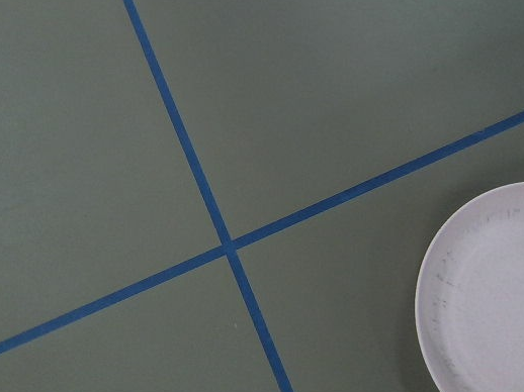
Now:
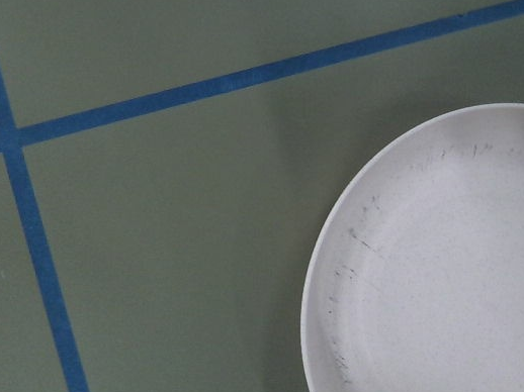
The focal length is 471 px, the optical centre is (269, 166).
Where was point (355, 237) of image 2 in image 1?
[441, 280]
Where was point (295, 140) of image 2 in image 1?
[391, 224]
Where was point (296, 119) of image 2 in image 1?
[390, 211]
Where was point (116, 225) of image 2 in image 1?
[295, 289]
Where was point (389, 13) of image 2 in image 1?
[434, 138]
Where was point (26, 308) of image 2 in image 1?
[251, 345]
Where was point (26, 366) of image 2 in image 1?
[256, 381]
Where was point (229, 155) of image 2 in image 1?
[353, 238]
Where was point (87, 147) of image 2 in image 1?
[271, 245]
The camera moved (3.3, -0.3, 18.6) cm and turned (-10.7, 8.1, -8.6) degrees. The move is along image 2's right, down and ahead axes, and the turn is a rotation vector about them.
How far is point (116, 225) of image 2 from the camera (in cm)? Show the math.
Match in image 1: (295, 289)
Lens distortion: small
Corrected for the turn = (295, 289) rotated by (10.7, -8.1, 8.6) degrees = (217, 196)
Parallax in x = 217 - 116 = 101 px
Pixels from centre = 217 - 269 = -52 px
Depth = (focal length * move right - pixels from centre * move ahead) / parallax = (471 * 3.3 - (-52) * 18.6) / 101 = (1554.3 - (-967.2)) / 101 = 2521.5 / 101 = 25.0 cm
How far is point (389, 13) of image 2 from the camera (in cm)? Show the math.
Match in image 1: (434, 138)
Lens distortion: small
Corrected for the turn = (434, 138) rotated by (10.7, -8.1, 8.6) degrees = (374, 71)
Parallax in y = 71 - 13 = 58 px
Pixels from centre = 71 - 166 = -95 px
Depth = (focal length * move down - pixels from centre * move ahead) / parallax = (471 * (-0.3) - (-95) * 18.6) / 58 = (-141.3 - (-1767)) / 58 = 1625.7 / 58 = 28.0 cm
